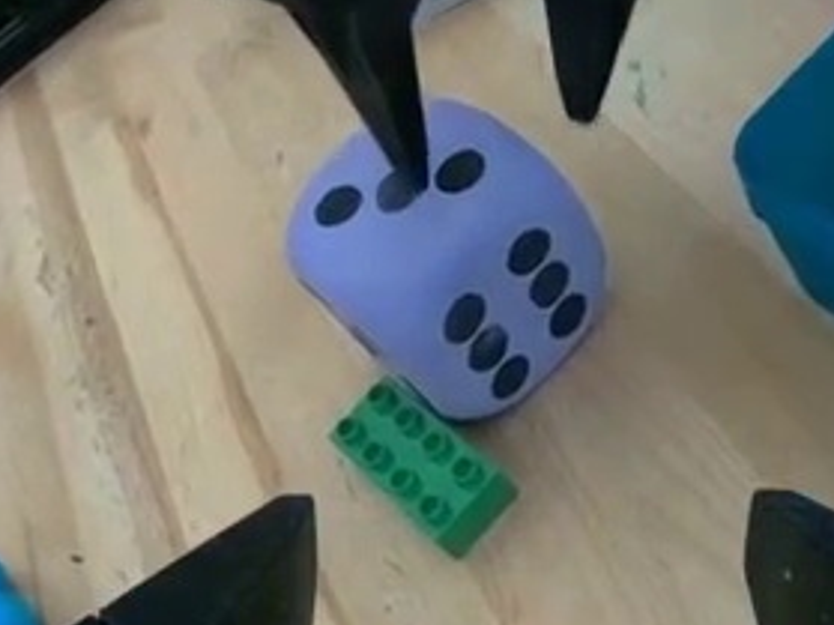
Prompt: Pulling the teal bin at 784,180 to centre it in the picture: is the leading edge its right or left side?
Response: Left

Prompt: If the teal bin at 784,180 were pushed to the right in the image, would it end up nearer the photo's centre?
Response: No

